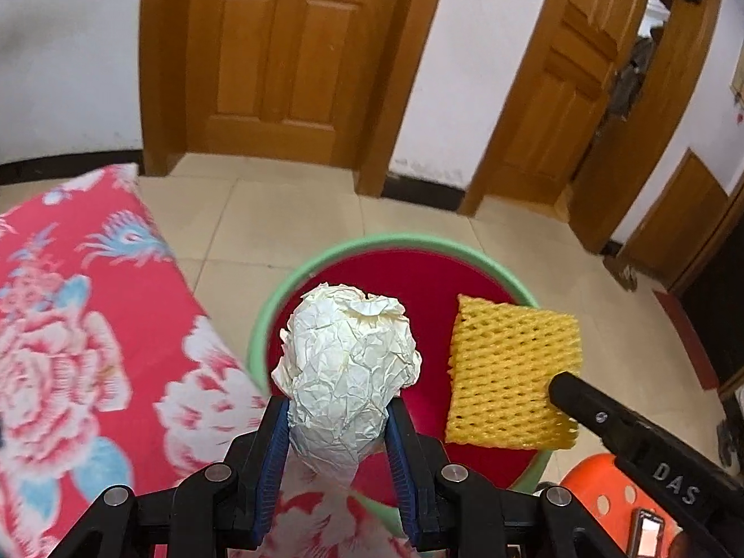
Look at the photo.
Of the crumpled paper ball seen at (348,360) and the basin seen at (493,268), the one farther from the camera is the basin.
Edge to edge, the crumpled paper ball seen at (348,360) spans 4.0 cm.
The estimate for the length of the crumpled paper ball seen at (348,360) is 6.0 cm.
